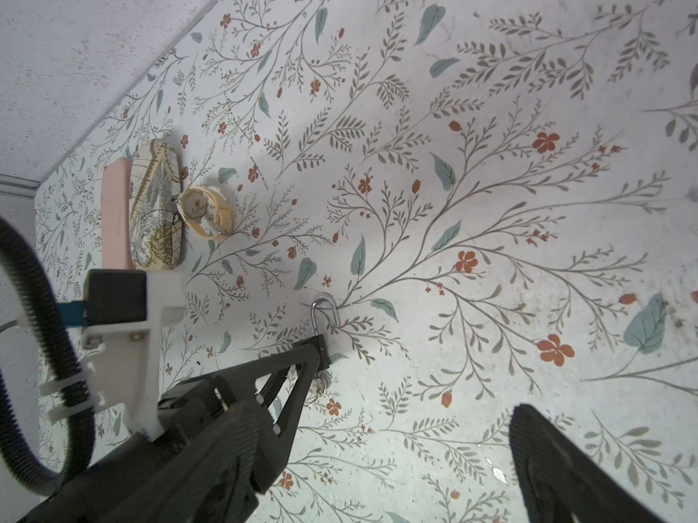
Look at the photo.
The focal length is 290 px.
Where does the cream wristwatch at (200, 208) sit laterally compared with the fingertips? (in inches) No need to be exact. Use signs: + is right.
-8
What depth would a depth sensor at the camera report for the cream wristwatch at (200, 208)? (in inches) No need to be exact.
14
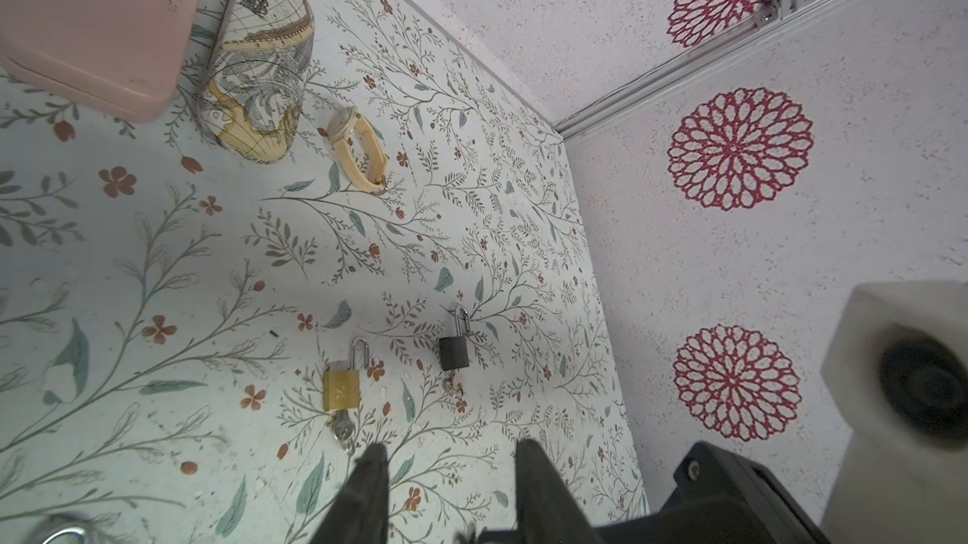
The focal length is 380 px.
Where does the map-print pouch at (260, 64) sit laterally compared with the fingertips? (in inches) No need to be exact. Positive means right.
-5
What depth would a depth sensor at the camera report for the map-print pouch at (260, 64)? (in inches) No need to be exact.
10
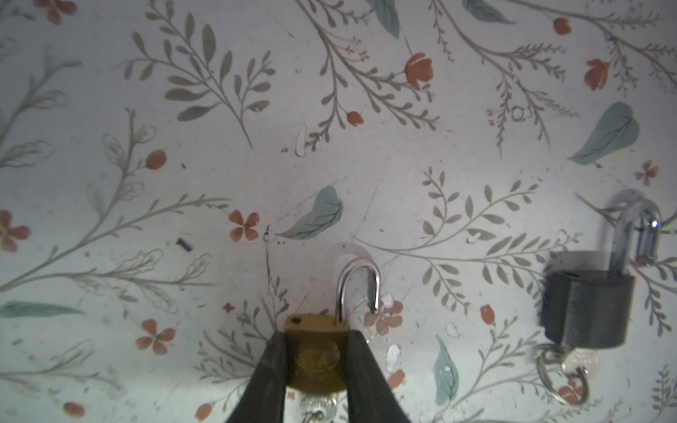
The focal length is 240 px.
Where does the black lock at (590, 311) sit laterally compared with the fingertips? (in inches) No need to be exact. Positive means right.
4
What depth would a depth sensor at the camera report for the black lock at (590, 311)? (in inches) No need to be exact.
4
